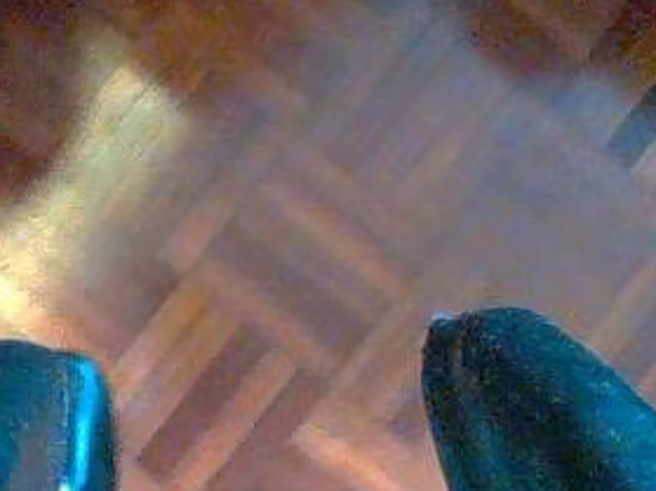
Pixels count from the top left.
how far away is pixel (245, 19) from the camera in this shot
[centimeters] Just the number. 63
